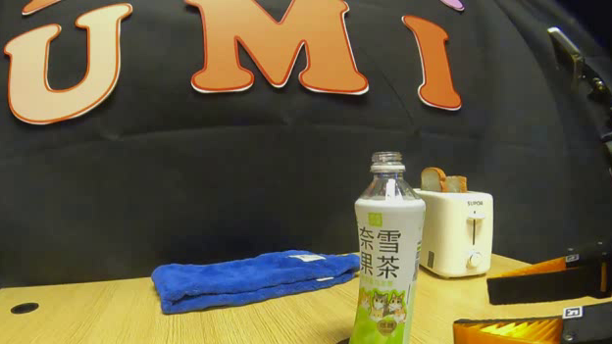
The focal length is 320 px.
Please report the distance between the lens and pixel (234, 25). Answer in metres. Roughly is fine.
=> 0.63
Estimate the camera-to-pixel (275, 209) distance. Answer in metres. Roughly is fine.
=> 0.65
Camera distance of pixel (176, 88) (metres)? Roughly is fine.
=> 0.59
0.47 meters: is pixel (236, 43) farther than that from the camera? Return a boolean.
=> true
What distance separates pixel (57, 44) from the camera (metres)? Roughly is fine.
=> 0.52
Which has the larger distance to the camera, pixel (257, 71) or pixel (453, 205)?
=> pixel (257, 71)
